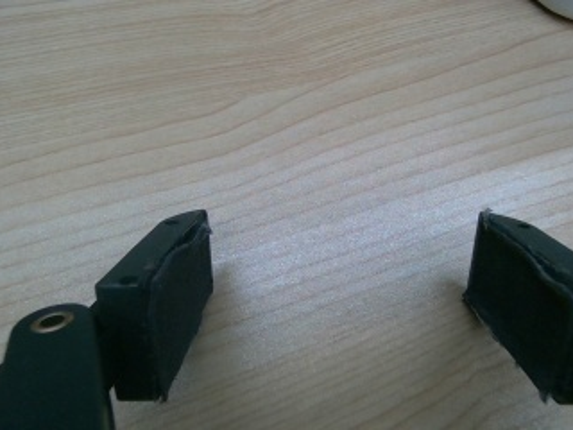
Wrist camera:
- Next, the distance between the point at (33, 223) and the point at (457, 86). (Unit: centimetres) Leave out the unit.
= 15.2
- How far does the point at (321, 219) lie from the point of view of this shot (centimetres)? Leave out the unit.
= 12.0
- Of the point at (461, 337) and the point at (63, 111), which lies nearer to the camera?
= point at (461, 337)
